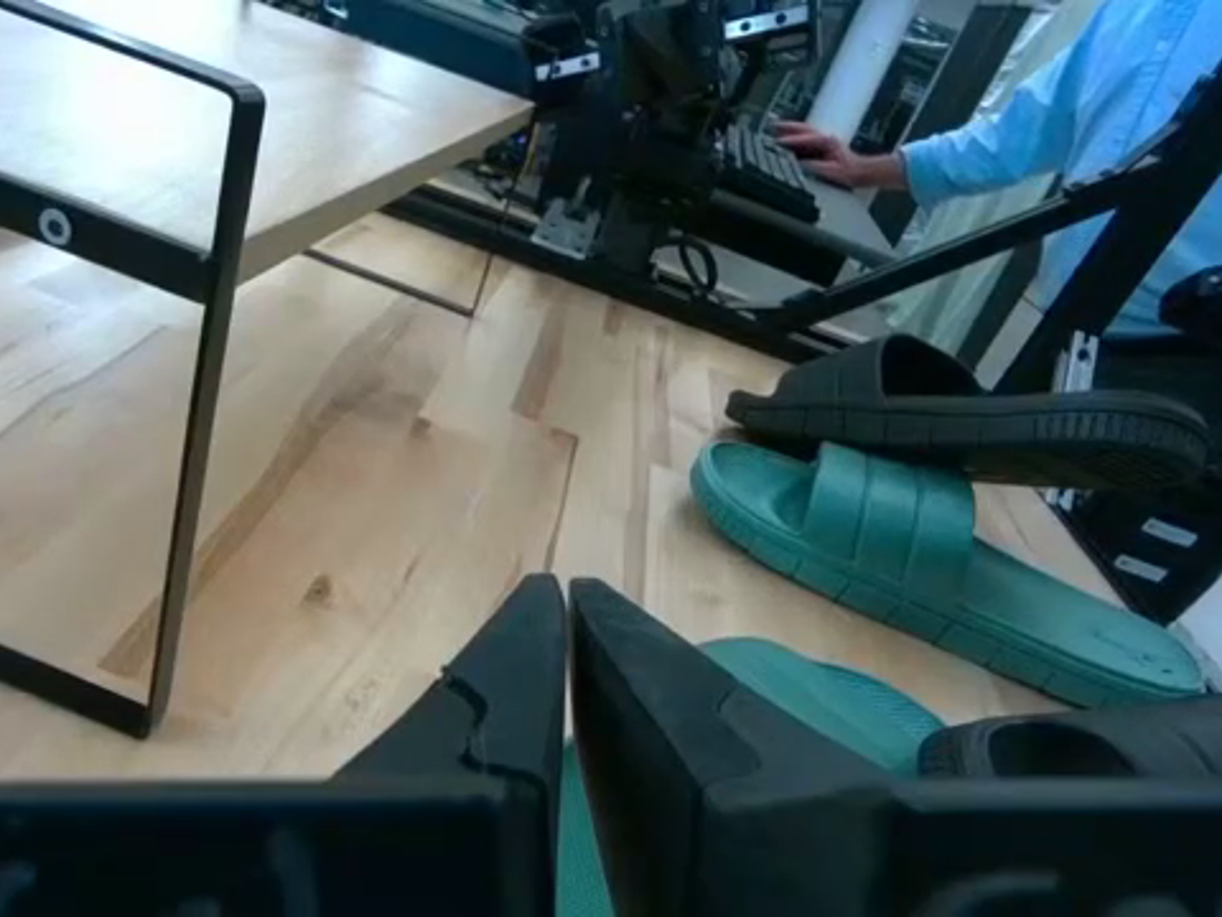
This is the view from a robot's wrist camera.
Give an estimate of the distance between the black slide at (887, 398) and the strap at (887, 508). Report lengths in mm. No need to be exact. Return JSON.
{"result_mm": 62}
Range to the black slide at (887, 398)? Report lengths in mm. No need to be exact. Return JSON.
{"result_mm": 443}
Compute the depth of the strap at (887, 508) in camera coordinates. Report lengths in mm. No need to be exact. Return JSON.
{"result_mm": 423}
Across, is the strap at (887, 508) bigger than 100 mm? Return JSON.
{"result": false}
